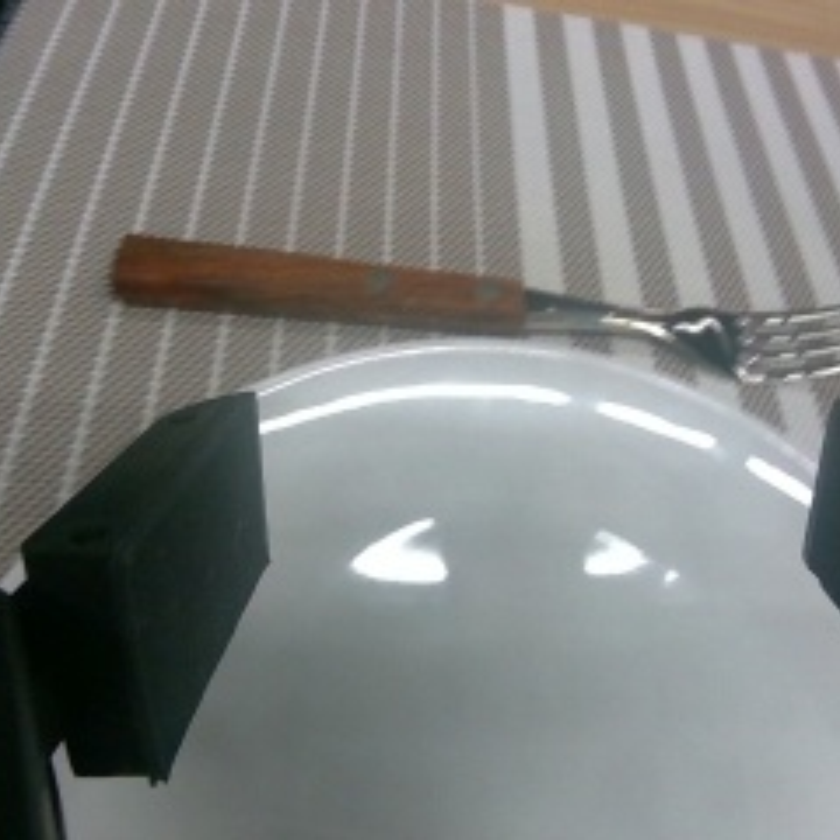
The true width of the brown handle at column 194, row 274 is 0.015 m.
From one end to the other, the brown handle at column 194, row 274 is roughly 0.098 m.
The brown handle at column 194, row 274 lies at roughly 0.180 m from the camera.
